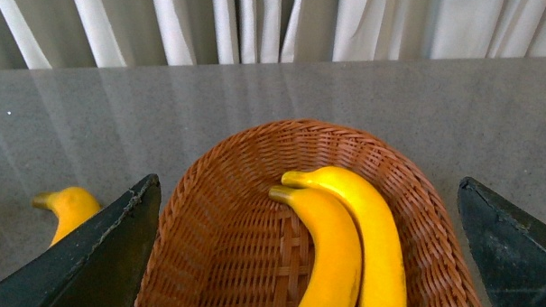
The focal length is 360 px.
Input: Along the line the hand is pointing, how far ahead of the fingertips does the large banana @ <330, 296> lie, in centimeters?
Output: About 7 cm.
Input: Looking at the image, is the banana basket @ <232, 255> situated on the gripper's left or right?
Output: I'm going with left.
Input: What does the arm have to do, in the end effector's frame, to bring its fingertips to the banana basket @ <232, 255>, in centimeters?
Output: Shift 5 cm to the left, 21 cm down and 14 cm forward.
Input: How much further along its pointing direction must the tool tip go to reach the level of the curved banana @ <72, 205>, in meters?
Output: Something like 0.18 m.
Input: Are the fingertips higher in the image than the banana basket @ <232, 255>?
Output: Yes.
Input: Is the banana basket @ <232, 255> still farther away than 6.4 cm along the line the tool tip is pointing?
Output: Yes
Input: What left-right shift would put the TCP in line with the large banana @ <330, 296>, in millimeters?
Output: It's 27 mm to the right.
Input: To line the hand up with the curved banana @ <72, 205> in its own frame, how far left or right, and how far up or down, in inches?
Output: To line the gripper up with the curved banana @ <72, 205> in its own frame, it should move 8 in to the left and 8 in down.
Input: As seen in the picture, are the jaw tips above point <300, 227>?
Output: Yes.
